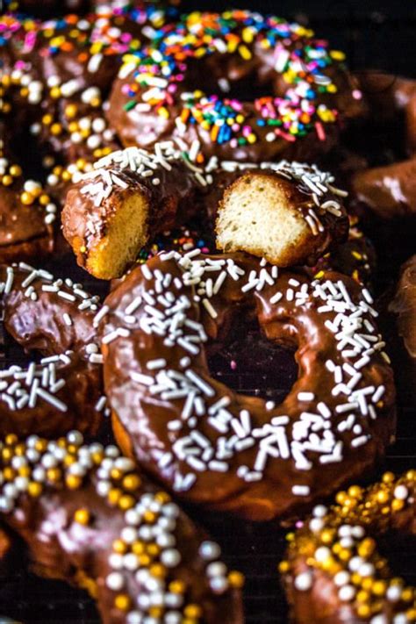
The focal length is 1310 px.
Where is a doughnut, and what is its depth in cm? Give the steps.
Position in the image: (227, 420)
Endpoints: (98, 326), (390, 439)
Size in pixels = √((390 - 98)² + (439 - 326)²) = 313 px
True size ≈ 8.3 cm
Depth = focal length × true size / size in pixels = 1310 × 8.3 / 313 = 34.7 cm
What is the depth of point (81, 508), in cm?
32.7
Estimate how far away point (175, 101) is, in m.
0.417
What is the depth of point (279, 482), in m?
0.339
